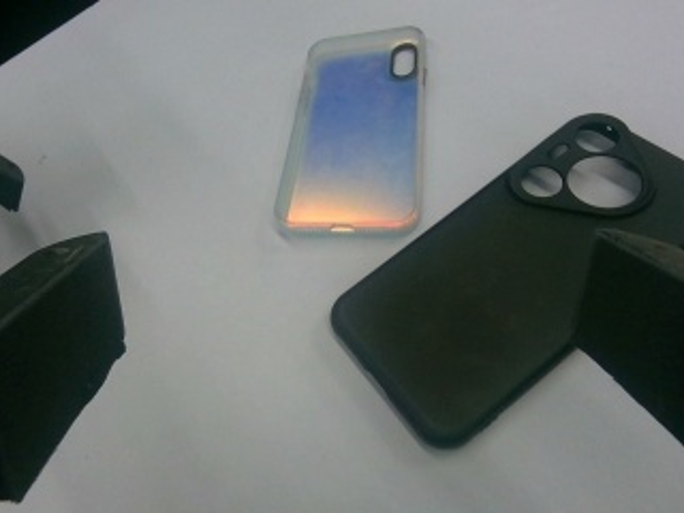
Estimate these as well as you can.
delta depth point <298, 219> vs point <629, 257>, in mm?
~165 mm
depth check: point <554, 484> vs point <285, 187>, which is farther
Point <285, 187>
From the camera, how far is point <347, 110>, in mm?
~279 mm
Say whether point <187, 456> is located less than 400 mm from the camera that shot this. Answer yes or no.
Yes
